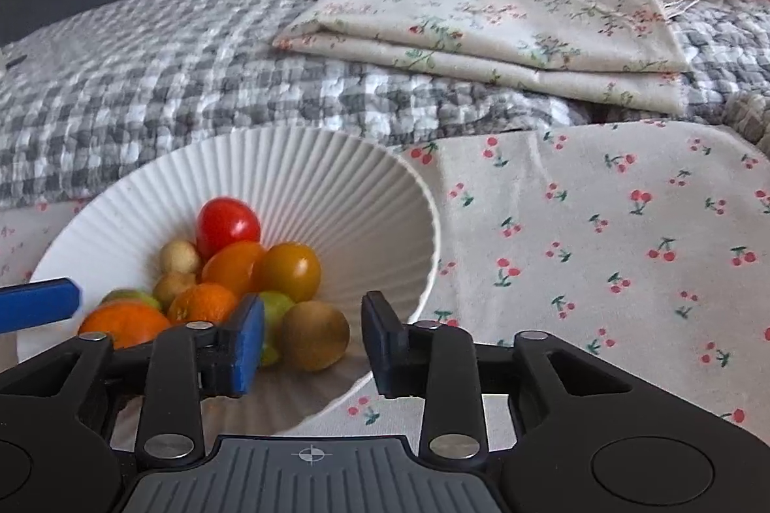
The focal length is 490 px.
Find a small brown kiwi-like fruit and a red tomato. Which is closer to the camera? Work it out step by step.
Small brown kiwi-like fruit: pixel (165, 294), depth ~ 23.0 cm
Red tomato: pixel (226, 220), depth ~ 25.6 cm
Compare the depths: 23.0 < 25.6
Answer: small brown kiwi-like fruit
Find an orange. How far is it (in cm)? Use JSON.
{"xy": [132, 323], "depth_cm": 18.2}
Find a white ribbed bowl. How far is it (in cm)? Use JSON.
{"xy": [328, 190], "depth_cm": 27.3}
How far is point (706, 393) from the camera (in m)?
0.136
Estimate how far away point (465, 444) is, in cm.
5.7
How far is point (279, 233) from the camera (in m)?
0.275
